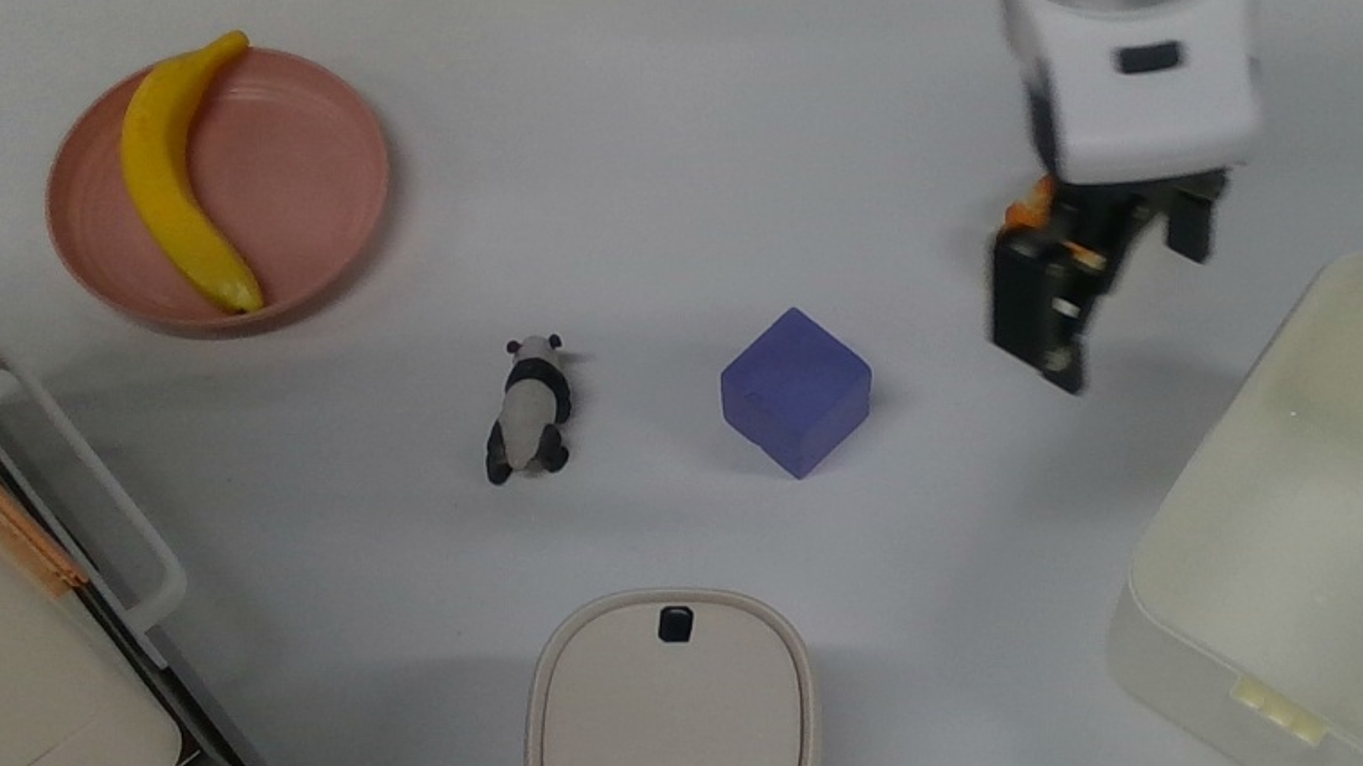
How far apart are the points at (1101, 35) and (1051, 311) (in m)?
0.137
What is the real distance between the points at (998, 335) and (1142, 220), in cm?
7.3
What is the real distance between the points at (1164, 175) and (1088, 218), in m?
0.036
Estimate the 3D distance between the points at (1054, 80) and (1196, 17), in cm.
5.0
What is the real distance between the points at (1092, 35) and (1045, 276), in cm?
11.3
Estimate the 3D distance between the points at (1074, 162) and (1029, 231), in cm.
9.8
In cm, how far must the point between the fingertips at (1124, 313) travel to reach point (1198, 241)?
4.6
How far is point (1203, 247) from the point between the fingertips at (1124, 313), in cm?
4.6
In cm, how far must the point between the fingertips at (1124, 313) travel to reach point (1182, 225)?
4.7
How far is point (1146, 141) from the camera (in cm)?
51.2
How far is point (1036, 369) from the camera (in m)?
0.690
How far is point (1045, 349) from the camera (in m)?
0.646
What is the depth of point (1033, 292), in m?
0.618
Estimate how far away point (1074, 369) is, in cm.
68.3
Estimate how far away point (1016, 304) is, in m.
0.631
